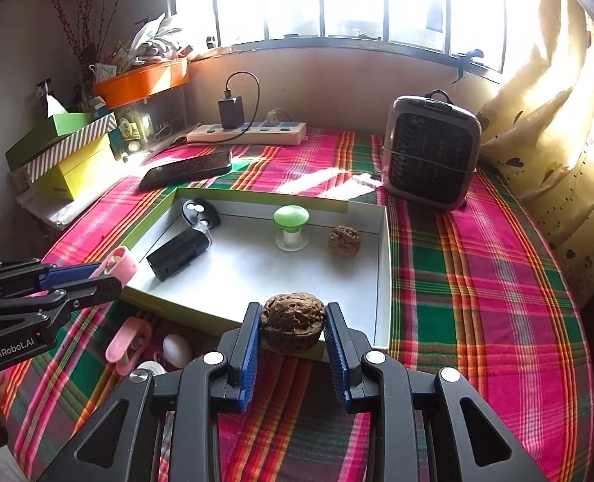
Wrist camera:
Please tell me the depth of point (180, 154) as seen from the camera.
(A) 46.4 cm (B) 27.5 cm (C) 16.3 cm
A
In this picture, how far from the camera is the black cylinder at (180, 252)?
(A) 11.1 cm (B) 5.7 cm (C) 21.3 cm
C
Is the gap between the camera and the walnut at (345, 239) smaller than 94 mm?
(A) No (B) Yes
A
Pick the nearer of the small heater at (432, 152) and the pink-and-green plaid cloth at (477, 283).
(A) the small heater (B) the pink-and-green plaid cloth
B
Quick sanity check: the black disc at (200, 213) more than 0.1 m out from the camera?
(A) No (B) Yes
B
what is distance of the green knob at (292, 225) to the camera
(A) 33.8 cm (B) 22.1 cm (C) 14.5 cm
B
